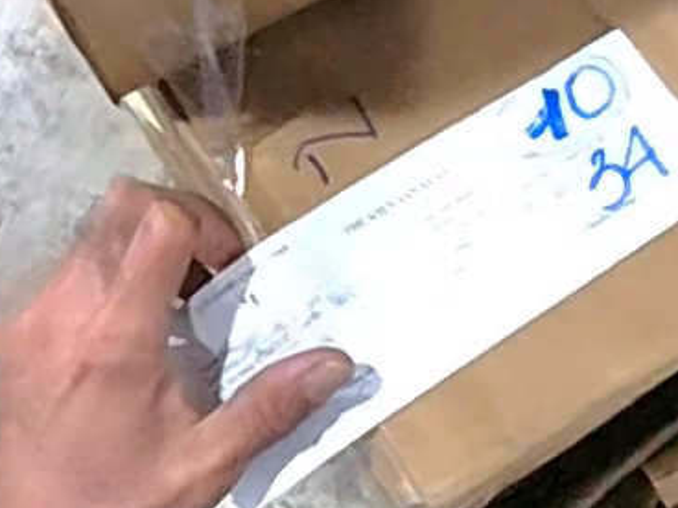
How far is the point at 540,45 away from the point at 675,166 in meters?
0.066

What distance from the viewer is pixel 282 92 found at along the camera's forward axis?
0.372 metres

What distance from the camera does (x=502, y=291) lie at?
1.142 ft

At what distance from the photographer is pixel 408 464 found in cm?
33.2

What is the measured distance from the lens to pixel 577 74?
1.233 feet

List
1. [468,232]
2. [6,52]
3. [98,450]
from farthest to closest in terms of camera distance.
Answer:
[6,52], [468,232], [98,450]

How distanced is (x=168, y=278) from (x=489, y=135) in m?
0.125

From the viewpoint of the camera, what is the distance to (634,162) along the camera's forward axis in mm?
364

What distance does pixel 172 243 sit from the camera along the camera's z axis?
1.054 feet

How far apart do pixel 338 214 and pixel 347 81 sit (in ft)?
0.173

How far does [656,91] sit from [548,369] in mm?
113

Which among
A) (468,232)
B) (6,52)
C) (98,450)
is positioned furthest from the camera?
(6,52)

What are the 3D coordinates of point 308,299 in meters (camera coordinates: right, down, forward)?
(-0.010, 0.015, 0.348)

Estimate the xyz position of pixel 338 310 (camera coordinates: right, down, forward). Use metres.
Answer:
(0.000, 0.019, 0.346)

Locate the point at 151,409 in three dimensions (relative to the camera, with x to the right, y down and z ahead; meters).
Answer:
(-0.057, 0.048, 0.326)

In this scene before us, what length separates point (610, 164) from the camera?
364 millimetres

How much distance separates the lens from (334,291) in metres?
0.347

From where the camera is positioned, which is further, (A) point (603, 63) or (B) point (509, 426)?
(A) point (603, 63)

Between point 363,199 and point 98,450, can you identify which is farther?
point 363,199

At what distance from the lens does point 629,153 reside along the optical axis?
0.365 m

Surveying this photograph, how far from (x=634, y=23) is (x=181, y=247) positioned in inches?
7.38

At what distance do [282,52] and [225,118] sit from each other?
1.35 inches

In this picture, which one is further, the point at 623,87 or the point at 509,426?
the point at 623,87
